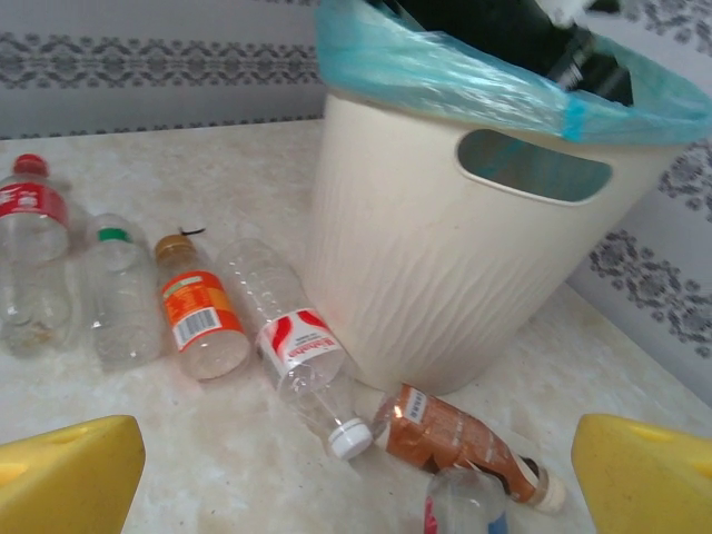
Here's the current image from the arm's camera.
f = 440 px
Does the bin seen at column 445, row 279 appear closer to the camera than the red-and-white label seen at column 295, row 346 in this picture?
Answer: yes
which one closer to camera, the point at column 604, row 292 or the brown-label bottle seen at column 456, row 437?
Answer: the brown-label bottle seen at column 456, row 437
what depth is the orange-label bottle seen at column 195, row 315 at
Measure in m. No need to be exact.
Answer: 0.35 metres
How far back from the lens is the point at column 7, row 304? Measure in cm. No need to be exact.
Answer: 36 centimetres
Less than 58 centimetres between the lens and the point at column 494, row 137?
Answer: yes
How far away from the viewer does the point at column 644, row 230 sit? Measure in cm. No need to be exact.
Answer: 54 centimetres
